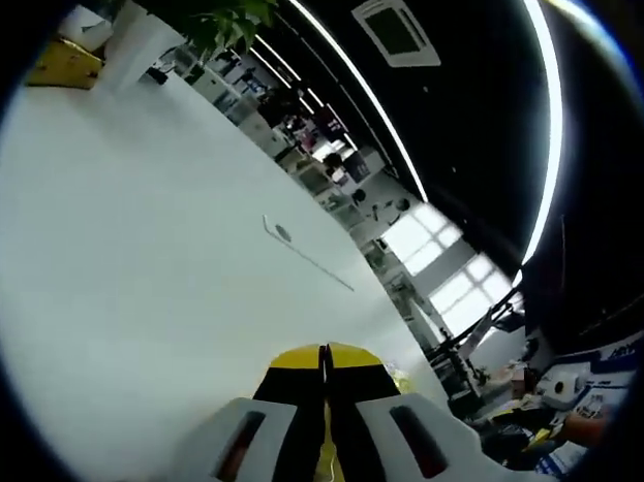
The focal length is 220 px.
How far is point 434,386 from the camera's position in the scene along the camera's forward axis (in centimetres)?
51.4

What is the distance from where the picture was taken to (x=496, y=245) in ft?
11.946

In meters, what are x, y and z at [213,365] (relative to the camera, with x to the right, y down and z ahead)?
(-0.074, 0.084, 0.117)

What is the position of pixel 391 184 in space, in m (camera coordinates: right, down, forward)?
(2.212, -1.823, 6.626)

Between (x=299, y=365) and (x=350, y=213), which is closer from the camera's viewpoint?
(x=299, y=365)

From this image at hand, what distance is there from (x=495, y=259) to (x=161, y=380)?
222.10 inches

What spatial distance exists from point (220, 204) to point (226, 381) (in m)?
0.228

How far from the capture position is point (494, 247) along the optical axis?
3.758 meters

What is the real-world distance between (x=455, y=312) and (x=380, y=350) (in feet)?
15.798

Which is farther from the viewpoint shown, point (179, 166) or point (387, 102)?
point (387, 102)

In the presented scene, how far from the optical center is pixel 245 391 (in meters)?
0.121

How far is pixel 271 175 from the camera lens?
2.149 ft

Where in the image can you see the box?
(62, 62)

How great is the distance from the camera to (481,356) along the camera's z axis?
307.7cm

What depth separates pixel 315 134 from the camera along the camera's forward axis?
3.415 meters

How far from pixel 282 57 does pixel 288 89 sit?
399.5cm

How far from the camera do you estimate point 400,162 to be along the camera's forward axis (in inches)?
227.31

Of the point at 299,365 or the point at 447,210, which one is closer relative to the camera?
the point at 299,365
